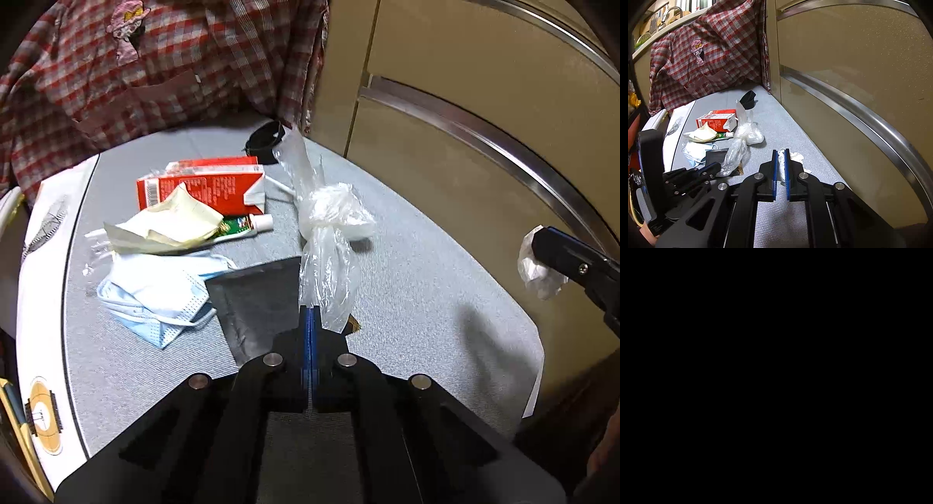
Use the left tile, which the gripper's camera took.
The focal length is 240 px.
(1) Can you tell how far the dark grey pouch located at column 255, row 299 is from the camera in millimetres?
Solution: ~148 mm
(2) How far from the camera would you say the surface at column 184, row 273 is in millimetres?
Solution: ~142 mm
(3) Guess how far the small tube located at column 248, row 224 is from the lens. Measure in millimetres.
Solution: ~205 mm
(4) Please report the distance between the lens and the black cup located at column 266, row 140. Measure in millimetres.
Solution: ~311 mm
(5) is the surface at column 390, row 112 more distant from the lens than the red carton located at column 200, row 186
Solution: Yes
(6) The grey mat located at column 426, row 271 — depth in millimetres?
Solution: ~209 mm
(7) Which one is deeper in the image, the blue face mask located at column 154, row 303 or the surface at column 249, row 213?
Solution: The surface at column 249, row 213
